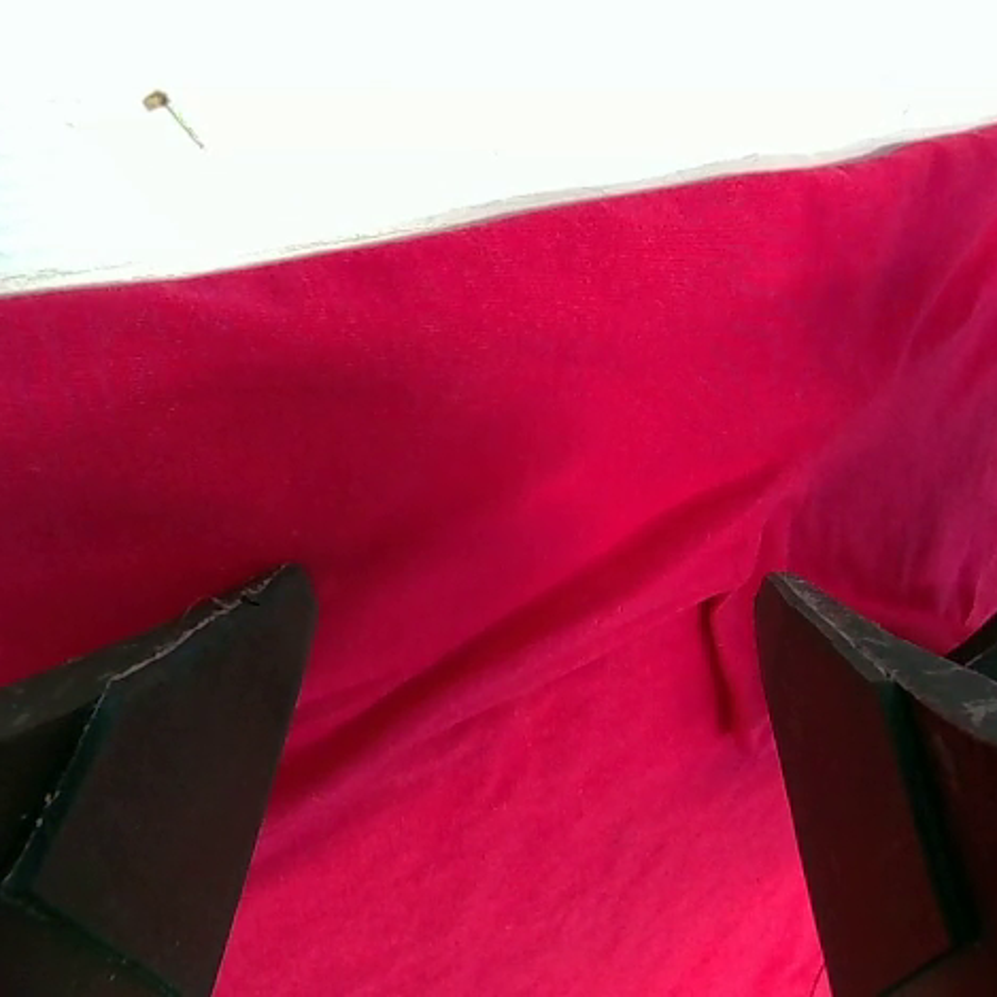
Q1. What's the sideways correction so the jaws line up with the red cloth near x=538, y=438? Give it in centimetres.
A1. The off-center distance of the red cloth from the gripper centerline is 0.1 cm right.

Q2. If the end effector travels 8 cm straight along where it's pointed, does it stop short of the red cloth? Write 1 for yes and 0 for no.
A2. 0

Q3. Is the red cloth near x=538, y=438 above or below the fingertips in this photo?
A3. The red cloth near x=538, y=438 appears above the fingertips in the photo.

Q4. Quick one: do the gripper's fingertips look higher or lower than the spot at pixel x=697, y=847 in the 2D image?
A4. In the 2D image, the gripper's fingertips appear higher than the spot at pixel x=697, y=847.

